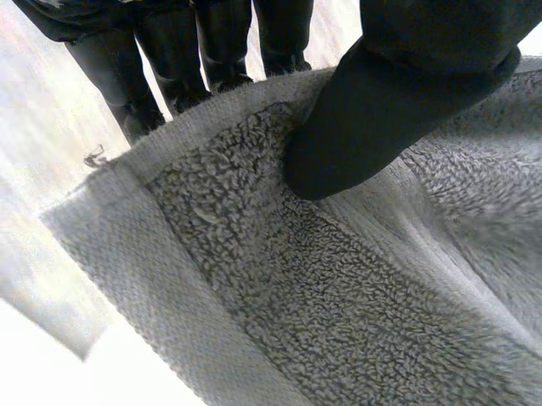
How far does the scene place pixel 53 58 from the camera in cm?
46.6

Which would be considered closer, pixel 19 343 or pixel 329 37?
pixel 19 343

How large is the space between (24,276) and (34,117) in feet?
0.783

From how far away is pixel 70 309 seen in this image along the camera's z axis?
53.6 centimetres

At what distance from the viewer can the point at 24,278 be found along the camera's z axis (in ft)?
1.650

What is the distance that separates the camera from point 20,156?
472mm

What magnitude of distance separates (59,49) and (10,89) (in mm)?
86

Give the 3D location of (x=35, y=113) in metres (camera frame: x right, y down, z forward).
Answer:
(-0.336, -0.132, 0.470)

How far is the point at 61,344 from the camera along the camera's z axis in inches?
20.68

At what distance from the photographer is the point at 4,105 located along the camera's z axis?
455mm

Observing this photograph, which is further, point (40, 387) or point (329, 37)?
point (329, 37)

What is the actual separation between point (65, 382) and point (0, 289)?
172mm

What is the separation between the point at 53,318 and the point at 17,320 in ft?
0.183

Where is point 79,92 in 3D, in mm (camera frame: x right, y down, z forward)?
(-283, -167, 485)

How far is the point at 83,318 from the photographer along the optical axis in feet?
1.790

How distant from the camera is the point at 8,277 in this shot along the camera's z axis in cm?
49.5
